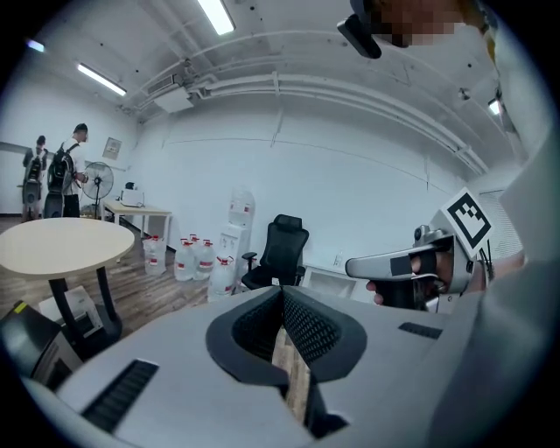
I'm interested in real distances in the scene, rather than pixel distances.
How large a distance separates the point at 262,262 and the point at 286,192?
1059mm

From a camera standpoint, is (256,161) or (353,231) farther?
(256,161)

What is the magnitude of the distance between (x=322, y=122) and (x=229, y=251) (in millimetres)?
2501

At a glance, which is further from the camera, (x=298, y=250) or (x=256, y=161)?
(x=256, y=161)

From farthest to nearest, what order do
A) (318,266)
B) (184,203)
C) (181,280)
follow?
1. (184,203)
2. (181,280)
3. (318,266)

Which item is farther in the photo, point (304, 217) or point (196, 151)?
point (196, 151)

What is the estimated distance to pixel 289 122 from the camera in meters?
1.98

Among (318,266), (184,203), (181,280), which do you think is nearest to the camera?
(318,266)

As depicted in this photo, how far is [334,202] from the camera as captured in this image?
177.9 cm

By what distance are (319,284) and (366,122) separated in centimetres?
278.0

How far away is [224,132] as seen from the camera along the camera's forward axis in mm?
2169

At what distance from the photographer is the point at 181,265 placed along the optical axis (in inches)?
60.71

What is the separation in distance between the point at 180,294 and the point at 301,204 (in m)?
2.01

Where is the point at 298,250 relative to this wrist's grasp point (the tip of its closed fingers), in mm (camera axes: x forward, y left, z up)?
(1498, -229, -340)

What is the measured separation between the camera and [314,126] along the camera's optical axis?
1905mm

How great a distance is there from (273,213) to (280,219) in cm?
26.2

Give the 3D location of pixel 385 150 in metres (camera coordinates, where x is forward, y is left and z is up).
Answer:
(1.675, -1.733, 1.124)

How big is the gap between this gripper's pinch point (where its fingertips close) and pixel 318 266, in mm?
1091

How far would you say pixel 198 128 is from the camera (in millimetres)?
2311

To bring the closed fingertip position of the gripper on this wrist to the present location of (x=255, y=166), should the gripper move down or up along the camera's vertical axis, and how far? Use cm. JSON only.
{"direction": "up", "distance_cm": 90.2}

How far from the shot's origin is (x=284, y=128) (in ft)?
6.51

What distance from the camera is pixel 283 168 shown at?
6.378ft

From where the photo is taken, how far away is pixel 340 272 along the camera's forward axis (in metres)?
1.04

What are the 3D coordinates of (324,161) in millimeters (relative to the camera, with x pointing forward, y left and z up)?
(1843, -671, 877)

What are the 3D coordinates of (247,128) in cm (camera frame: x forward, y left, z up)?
(209.2, 59.5, 166.8)

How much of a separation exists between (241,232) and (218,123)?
233.6 cm

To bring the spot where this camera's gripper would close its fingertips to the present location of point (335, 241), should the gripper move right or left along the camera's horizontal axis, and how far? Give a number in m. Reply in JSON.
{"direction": "right", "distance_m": 0.770}
